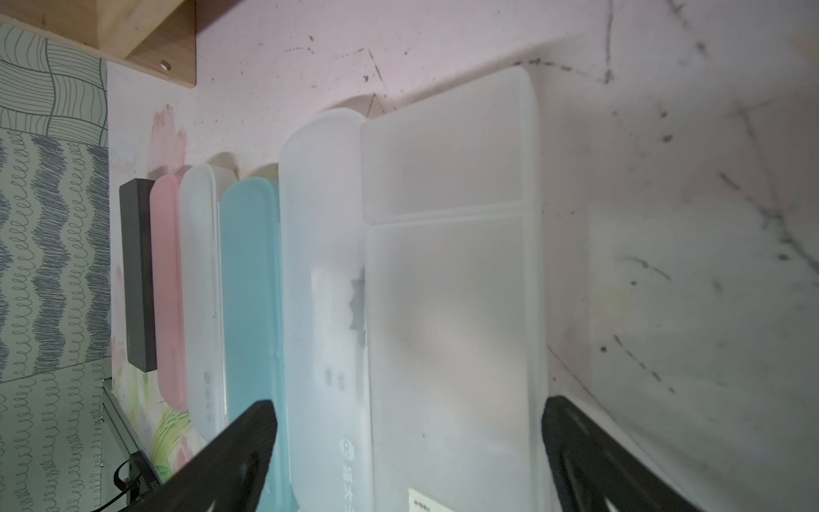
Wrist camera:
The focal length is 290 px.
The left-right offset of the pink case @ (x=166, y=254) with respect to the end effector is 239 mm to the left.
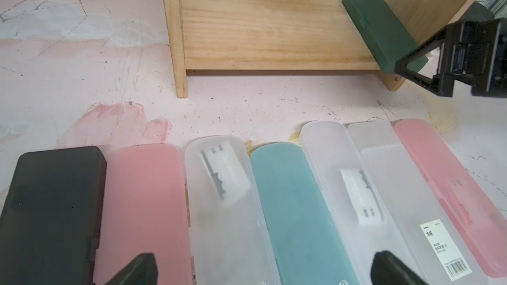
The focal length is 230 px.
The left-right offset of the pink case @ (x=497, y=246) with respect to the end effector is 294 mm to the right.
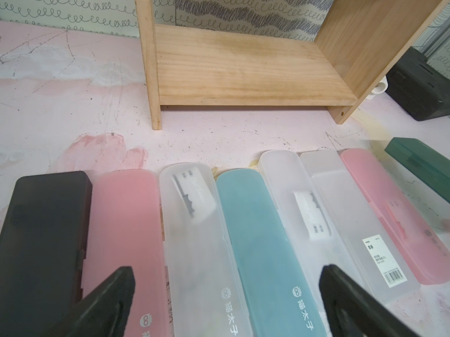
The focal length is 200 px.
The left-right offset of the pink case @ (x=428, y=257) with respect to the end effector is 293 mm to the right.
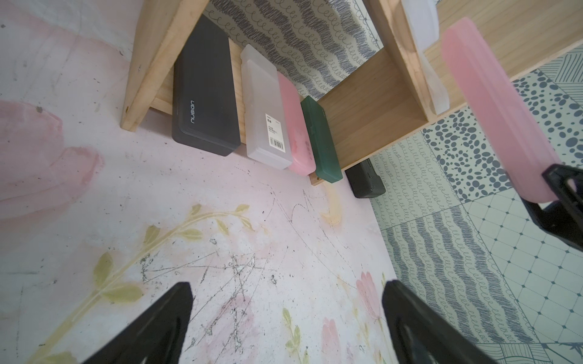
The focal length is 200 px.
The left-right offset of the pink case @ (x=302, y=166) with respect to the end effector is 26 mm to the right.
